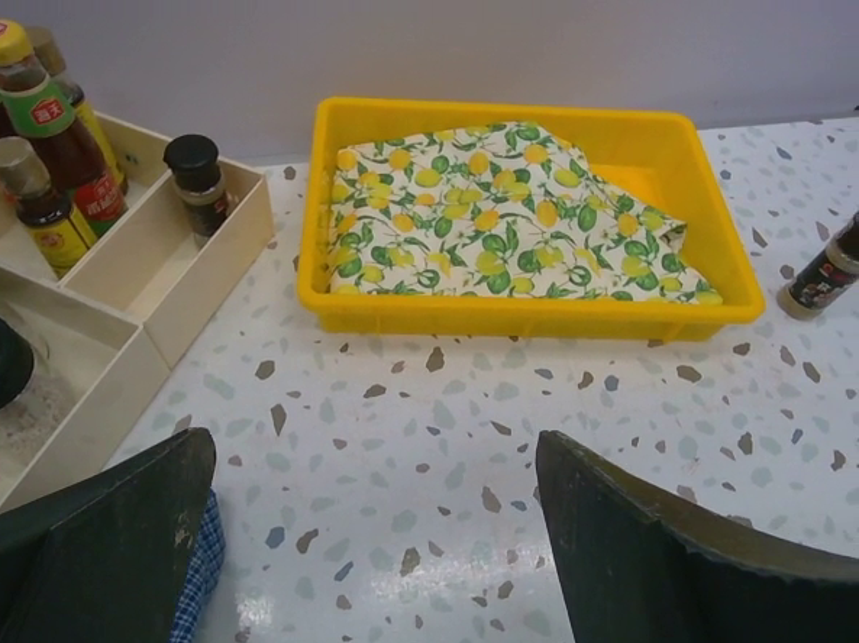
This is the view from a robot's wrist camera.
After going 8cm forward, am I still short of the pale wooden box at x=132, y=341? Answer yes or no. Yes.
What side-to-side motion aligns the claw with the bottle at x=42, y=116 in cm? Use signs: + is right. -24.2
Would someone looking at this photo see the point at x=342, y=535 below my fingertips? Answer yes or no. Yes.
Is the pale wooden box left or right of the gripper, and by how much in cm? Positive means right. -17.8
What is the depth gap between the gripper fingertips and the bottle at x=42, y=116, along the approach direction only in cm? 30.3
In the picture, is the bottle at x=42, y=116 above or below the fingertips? Above.
